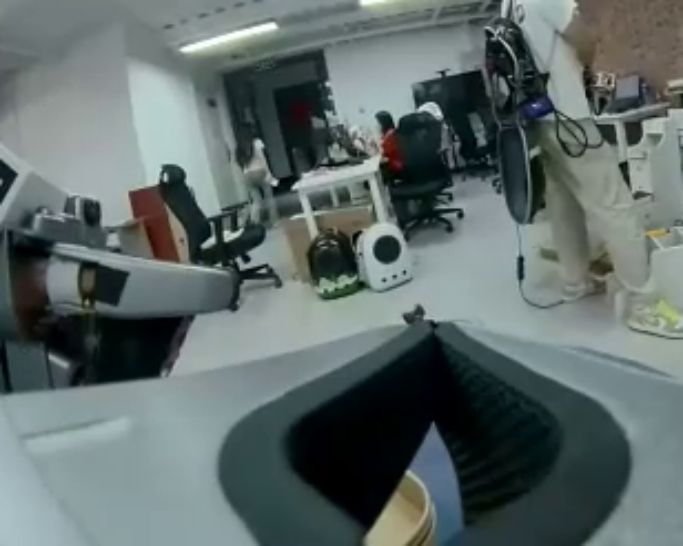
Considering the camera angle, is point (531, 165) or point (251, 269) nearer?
point (531, 165)

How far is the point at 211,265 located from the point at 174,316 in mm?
2524

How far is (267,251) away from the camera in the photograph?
3672 millimetres

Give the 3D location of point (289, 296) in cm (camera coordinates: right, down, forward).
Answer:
(-36.9, 16.8, 252.7)

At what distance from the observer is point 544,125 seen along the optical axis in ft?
3.25

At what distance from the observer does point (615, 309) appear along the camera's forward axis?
45.28 inches

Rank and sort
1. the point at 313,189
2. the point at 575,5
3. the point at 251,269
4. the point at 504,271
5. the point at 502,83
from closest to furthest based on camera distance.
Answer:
the point at 575,5 < the point at 502,83 < the point at 504,271 < the point at 313,189 < the point at 251,269

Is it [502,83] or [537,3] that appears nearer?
[537,3]

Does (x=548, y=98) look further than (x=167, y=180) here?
No

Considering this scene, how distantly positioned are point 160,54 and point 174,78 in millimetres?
368

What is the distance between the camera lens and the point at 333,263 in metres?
2.20

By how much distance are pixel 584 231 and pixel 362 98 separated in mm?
3932

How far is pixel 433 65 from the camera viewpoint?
396.8 centimetres

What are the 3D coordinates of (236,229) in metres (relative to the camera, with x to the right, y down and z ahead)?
(-0.879, -0.330, 2.865)

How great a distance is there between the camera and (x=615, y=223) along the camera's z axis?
0.97 metres

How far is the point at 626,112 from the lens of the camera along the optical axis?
1710mm

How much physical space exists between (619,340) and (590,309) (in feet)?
0.83

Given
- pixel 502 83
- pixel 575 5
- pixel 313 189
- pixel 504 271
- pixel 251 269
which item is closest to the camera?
pixel 575 5

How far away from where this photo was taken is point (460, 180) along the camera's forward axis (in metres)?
4.33

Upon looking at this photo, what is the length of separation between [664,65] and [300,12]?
4057 millimetres

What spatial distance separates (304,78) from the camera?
178.95 inches

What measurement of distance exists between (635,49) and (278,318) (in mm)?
3509

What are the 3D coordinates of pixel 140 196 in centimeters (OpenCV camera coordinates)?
(-208.8, -65.8, 335.6)
